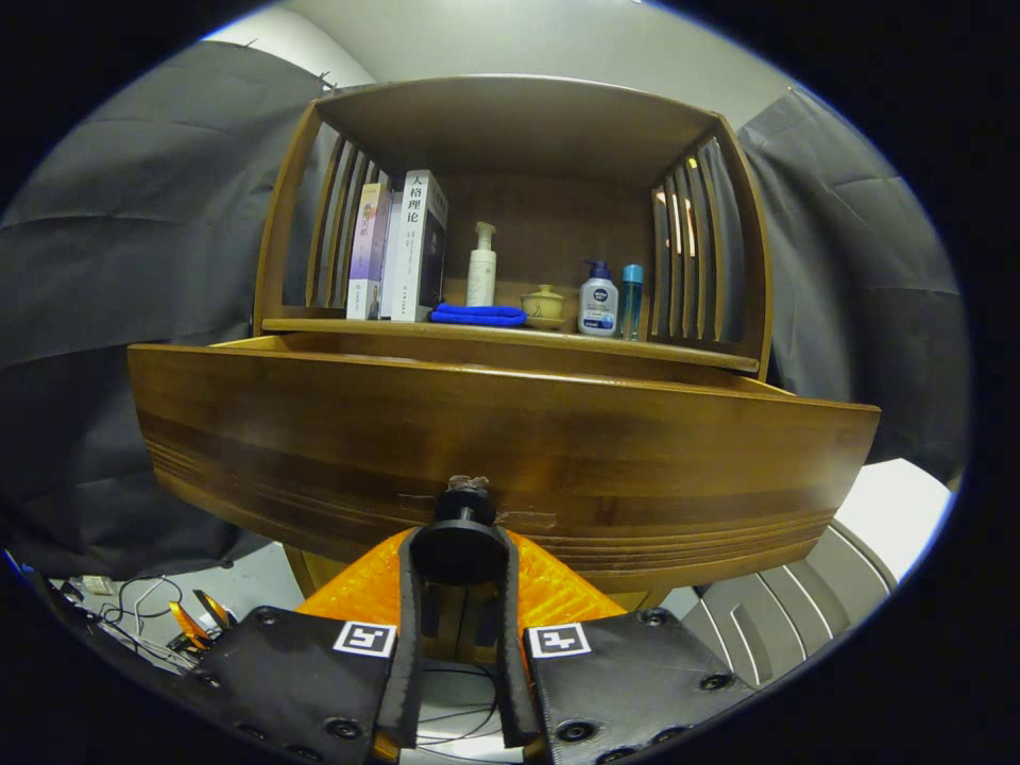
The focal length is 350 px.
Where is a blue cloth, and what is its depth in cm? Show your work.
Pixel: (453, 315)
Opposite edges: (432, 312), (526, 317)
Size in pixels = sqrt((526 - 432)^2 + (317 - 312)^2) = 94 px
Actual size: about 13.3 cm
Depth = focal length * actual size / size in pixels = 350 * 13.3 / 94 = 49.5 cm
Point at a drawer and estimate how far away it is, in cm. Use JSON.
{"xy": [675, 481], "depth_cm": 13.9}
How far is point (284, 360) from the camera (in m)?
0.146
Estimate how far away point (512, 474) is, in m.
0.147
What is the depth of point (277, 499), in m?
0.172
